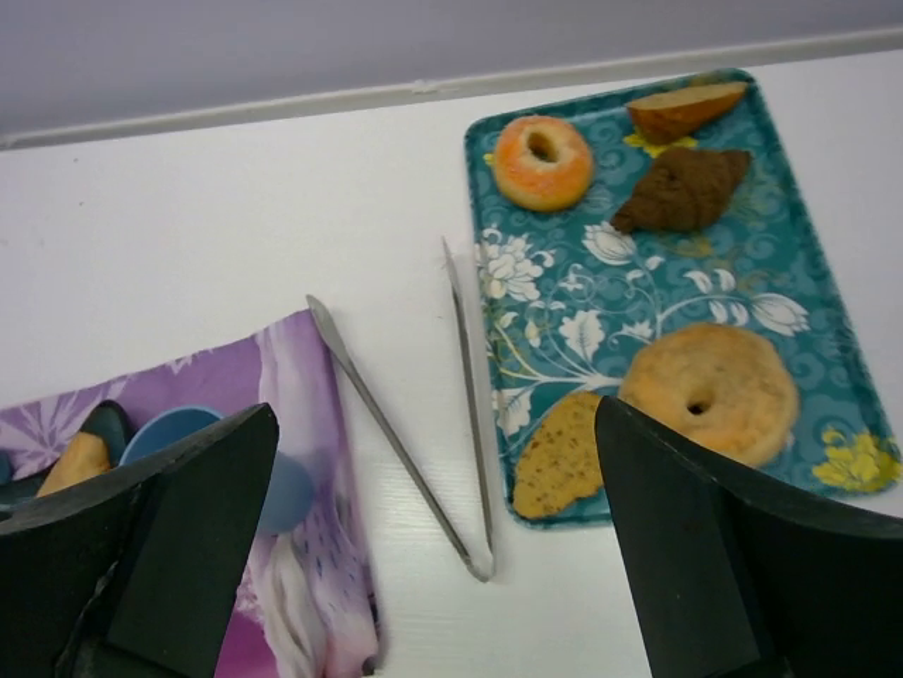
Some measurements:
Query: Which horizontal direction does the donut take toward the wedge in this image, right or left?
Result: right
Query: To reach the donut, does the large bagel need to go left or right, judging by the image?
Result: left
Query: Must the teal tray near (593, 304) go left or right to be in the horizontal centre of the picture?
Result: left
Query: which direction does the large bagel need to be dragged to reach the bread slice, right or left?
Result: left
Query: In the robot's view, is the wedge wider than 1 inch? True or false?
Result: true
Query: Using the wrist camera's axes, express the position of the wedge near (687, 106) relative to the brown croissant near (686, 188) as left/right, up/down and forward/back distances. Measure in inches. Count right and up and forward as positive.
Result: [+0.7, +3.2, +1.6]
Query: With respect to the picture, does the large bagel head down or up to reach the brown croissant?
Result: up
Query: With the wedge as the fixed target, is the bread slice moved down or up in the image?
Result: up
